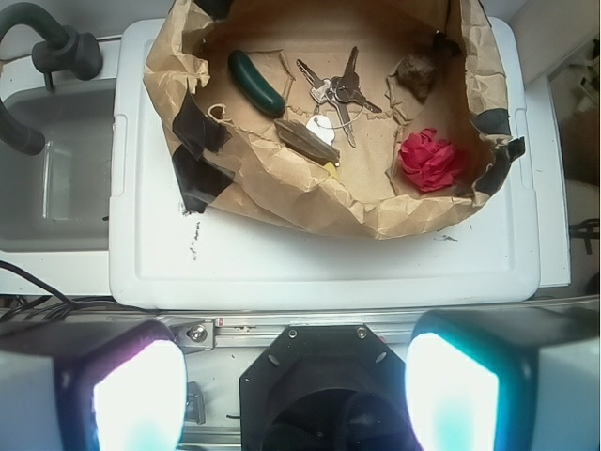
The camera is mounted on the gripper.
Less than 50 centimeters from the camera: is that where the keys is? (yes/no)
Yes
Point to the pickle, then give the depth in centimetres.
column 256, row 83, 27.8 centimeters
